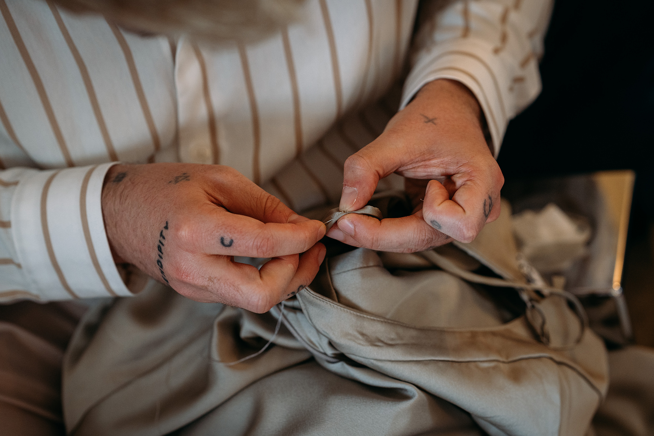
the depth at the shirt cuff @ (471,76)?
11.0 in.
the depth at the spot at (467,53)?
11.6 in.
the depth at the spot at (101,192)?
9.0 in.
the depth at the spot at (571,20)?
16.4 in.
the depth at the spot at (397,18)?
12.0 in.
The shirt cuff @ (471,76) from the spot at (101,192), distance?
8.8 in.
